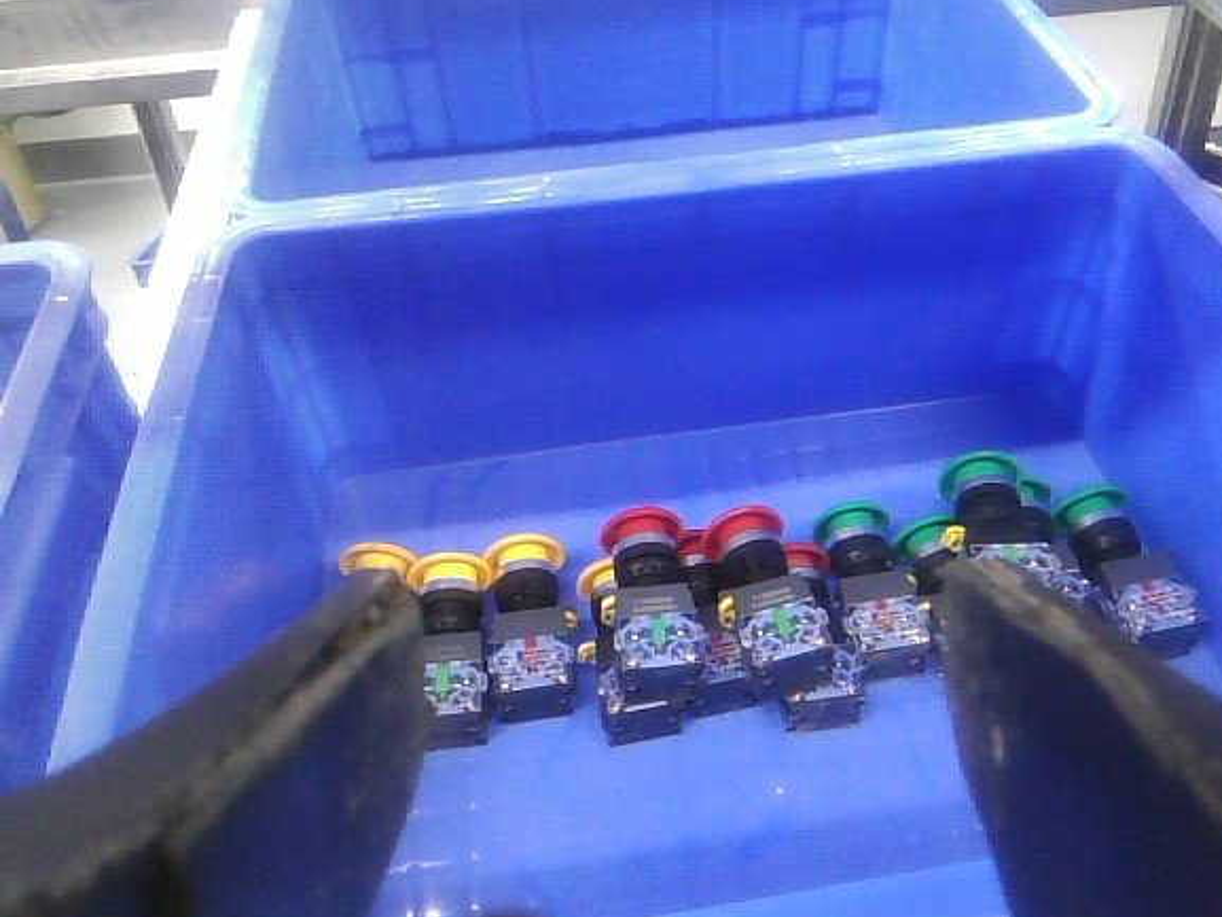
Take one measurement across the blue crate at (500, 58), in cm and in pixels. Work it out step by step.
Physical size ≈ 43.1 cm
Edge pixels: (248, 73), (1074, 53)
Size in the image = √((1074 - 248)² + (73 - 53)²) = 826 px
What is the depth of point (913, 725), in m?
0.445
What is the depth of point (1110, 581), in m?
0.457
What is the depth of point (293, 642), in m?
0.092
